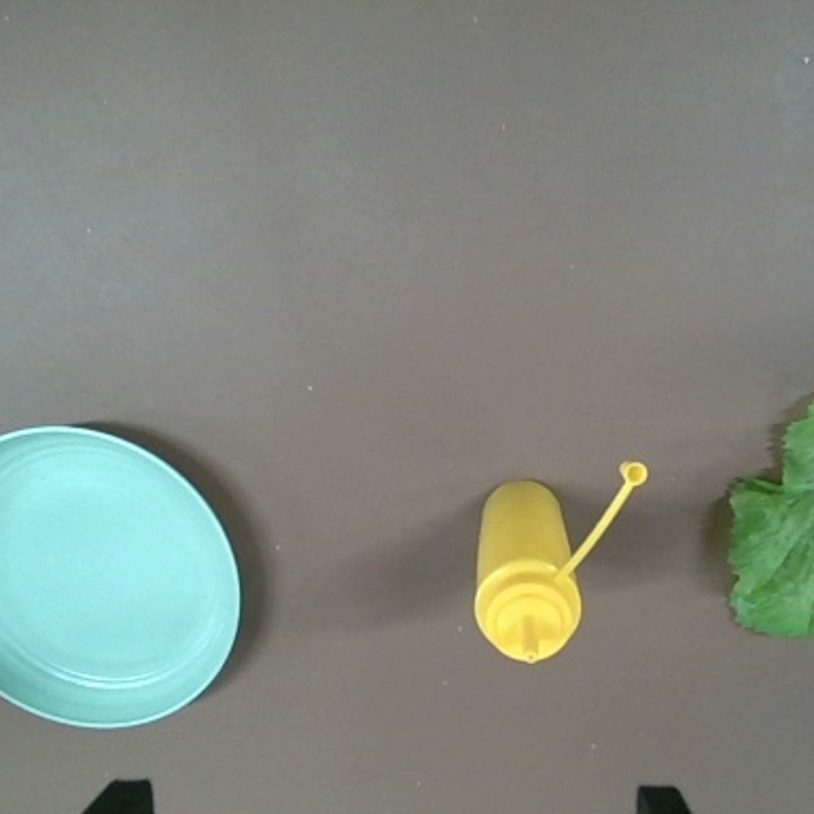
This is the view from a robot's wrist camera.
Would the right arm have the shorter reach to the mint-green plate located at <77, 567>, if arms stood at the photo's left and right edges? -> no
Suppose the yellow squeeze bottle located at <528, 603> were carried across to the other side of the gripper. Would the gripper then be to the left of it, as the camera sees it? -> no
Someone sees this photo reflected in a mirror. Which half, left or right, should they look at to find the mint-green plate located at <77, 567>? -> right
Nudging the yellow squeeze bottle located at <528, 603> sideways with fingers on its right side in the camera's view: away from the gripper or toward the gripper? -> toward the gripper
